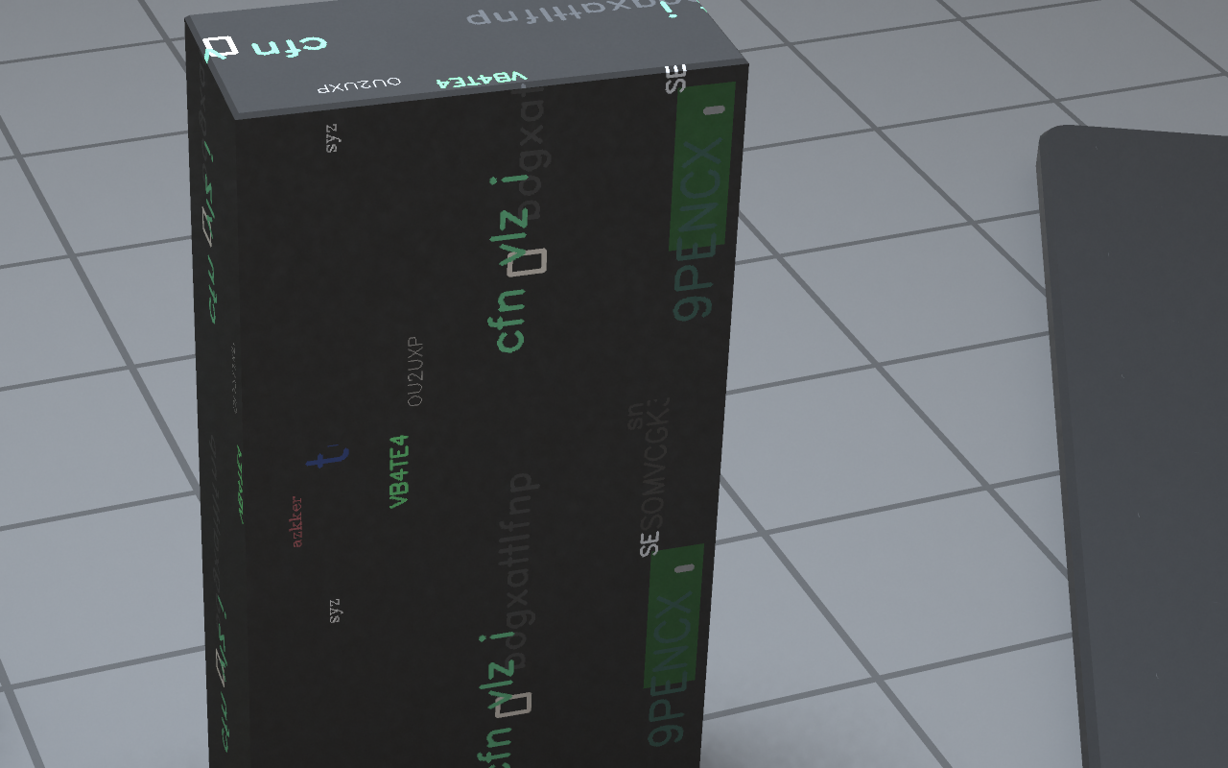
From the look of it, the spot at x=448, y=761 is 60.7 cm from the camera.
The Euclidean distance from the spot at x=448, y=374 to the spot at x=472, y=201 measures 3.5 cm.
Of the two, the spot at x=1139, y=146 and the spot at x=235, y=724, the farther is the spot at x=1139, y=146.
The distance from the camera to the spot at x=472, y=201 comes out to 54.4 cm.
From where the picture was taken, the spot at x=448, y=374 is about 56.1 cm away.
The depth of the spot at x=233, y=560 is 58.0 cm.
